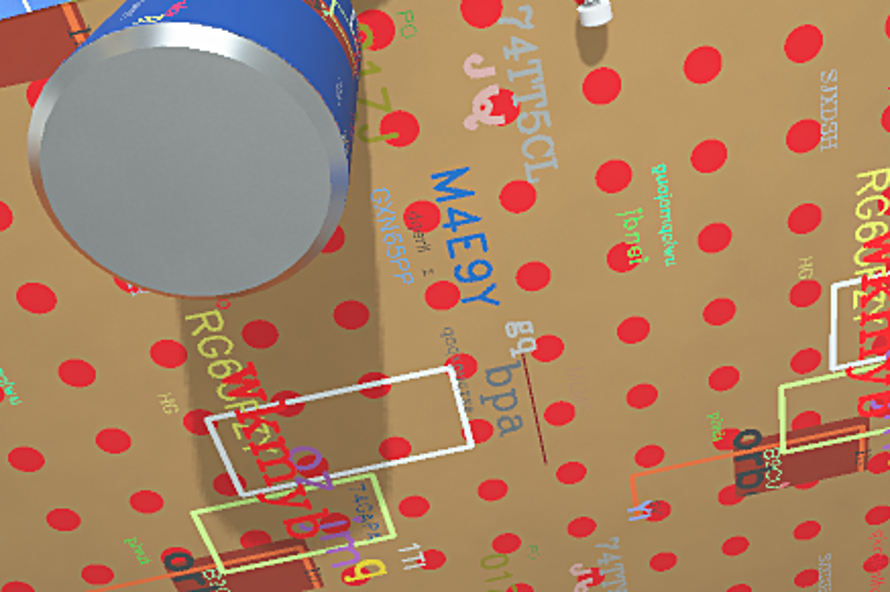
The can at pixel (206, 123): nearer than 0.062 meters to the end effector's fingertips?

no

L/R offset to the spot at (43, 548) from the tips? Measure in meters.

About 0.214 meters to the left.

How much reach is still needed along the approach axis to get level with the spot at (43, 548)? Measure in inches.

Roughly 6.5 inches ahead of the tips.

